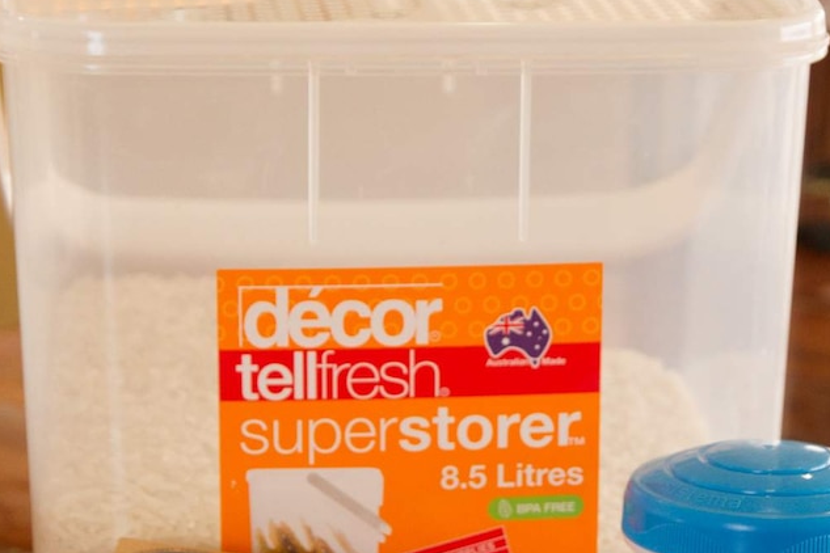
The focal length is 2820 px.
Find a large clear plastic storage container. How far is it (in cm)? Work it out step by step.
Pixel: (369, 184)
Edges: (20, 256), (797, 209)
Span in pixels = sqrt((797 - 20)^2 + (256 - 209)^2) = 778 px
True span: about 23.6 cm
Depth = focal length * true span / span in pixels = 2820 * 23.6 / 778 = 85.5 cm
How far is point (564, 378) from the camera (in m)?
0.854
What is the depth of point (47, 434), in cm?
86.1
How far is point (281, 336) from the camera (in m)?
0.838
